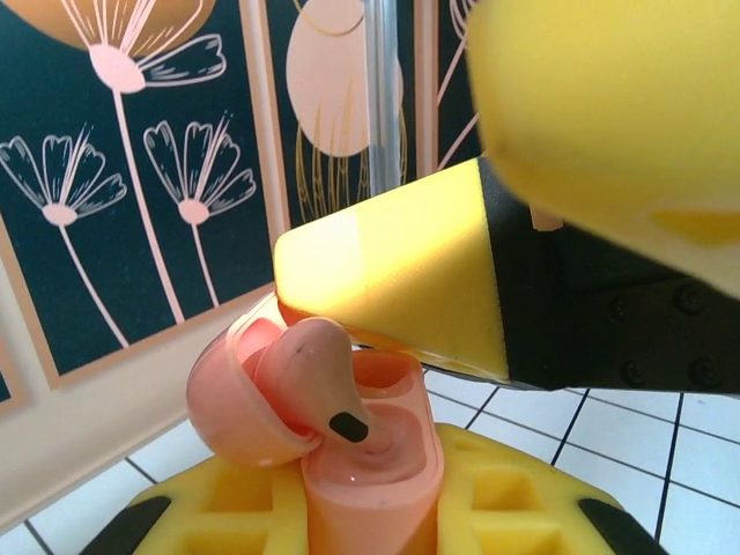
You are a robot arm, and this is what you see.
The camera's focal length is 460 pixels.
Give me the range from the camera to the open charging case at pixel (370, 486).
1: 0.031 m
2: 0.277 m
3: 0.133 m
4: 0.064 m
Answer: 4
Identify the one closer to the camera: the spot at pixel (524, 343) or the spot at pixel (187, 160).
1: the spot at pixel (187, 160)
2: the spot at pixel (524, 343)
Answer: 2
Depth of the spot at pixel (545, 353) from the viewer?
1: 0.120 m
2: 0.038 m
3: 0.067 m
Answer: 1
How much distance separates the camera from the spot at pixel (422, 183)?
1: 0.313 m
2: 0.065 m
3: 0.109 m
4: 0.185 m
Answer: 3
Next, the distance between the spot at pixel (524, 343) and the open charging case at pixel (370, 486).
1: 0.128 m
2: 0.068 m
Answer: 2
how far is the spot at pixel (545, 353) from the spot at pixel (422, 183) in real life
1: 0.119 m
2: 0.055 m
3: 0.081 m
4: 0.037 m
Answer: 2
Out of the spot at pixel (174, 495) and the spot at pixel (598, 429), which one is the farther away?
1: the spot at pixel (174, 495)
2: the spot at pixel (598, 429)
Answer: 2
